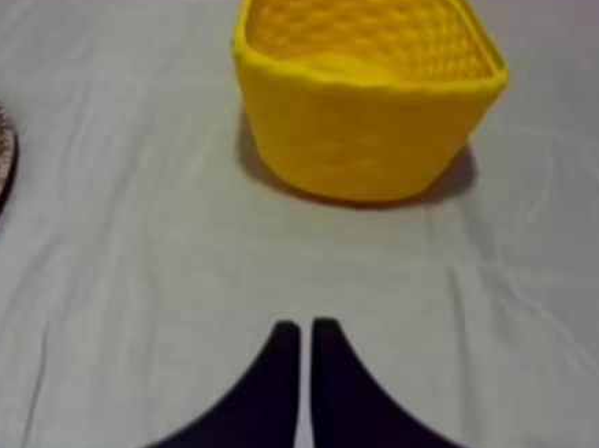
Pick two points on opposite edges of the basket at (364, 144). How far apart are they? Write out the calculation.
True size: about 15.9 cm
Edge pixels: (242, 92), (499, 92)
Size in pixels = 499 - 242 = 257 px
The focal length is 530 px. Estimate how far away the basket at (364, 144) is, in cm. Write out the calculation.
Distance = focal length * true size / size in pixels = 530 * 15.9 / 257 = 32.8 cm
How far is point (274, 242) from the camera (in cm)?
34.0
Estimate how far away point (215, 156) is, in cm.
38.6
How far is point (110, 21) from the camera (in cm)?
50.9
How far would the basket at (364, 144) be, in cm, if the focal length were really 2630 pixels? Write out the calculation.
Distance = focal length * true size / size in pixels = 2630 * 15.9 / 257 = 162.7 cm
